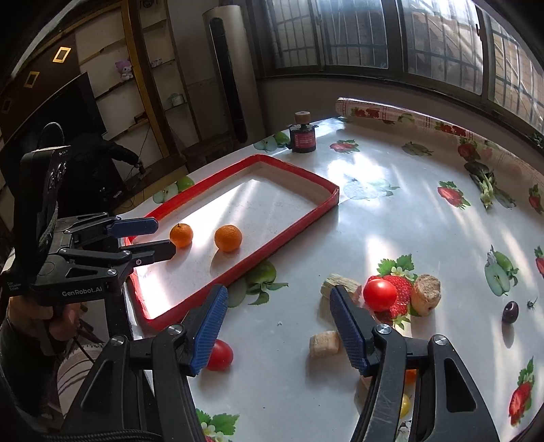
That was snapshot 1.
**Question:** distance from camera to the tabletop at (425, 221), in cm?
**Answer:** 25.4 cm.

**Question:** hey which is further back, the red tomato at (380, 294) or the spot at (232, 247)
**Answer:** The spot at (232, 247).

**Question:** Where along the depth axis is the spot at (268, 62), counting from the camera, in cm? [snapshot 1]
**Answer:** 160.1 cm.

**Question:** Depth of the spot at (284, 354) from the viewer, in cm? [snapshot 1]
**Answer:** 17.2 cm.

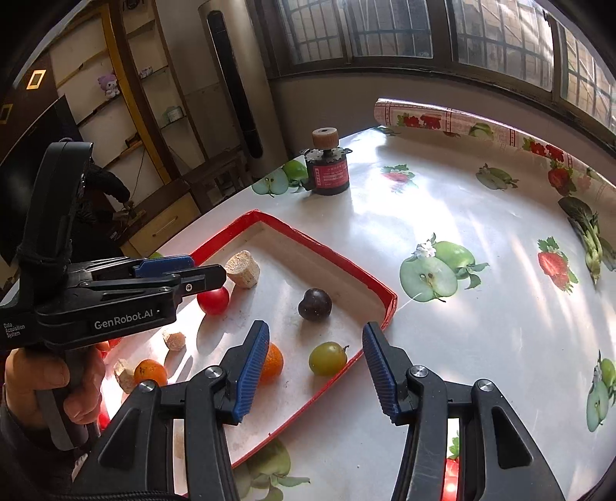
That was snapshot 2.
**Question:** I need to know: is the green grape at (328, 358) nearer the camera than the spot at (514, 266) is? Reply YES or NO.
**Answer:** YES.

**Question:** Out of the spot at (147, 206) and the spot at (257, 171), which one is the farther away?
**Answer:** The spot at (257, 171).

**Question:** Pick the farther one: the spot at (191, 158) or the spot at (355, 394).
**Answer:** The spot at (191, 158).

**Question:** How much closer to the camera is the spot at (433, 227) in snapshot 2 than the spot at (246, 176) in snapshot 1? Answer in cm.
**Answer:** 14.4 cm.

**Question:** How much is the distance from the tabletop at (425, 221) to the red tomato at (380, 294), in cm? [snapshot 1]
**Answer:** 16.5 cm.

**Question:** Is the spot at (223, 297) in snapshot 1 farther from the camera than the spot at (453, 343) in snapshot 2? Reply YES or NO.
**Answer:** NO.

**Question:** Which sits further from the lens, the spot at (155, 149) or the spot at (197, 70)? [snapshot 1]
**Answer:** The spot at (155, 149).

